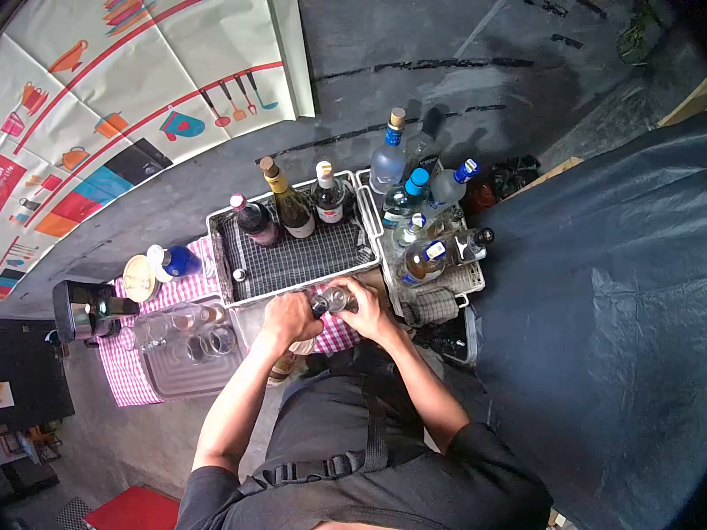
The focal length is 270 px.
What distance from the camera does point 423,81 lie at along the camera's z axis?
0.41 meters

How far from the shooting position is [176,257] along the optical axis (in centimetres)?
56.6

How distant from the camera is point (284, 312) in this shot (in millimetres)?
436

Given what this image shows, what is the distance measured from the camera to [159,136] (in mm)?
325

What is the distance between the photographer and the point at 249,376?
0.37m

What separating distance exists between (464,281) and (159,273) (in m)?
0.92

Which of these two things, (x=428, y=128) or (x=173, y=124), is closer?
(x=173, y=124)

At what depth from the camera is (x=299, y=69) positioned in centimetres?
31.2

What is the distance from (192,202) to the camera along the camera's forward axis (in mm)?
584

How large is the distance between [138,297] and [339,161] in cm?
78.5

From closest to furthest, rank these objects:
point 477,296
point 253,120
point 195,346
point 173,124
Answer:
1. point 173,124
2. point 253,120
3. point 195,346
4. point 477,296

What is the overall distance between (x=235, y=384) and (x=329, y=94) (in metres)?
0.51

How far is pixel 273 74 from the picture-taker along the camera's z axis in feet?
0.99

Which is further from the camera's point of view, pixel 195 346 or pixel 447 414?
pixel 195 346

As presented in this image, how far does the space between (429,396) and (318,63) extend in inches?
22.35

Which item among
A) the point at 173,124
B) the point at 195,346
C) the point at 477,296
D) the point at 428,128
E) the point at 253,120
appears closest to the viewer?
the point at 173,124

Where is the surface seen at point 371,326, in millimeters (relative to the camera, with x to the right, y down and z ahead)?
(32, 105, 460)

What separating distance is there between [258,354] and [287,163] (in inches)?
16.83

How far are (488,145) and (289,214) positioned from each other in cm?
68.5

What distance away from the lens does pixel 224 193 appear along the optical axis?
23.72 inches

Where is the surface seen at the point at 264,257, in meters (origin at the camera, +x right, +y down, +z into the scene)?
(-0.241, -0.020, 0.715)

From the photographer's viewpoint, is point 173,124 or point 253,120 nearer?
point 173,124

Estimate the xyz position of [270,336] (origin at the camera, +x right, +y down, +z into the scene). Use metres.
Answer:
(-0.131, 0.113, 0.407)
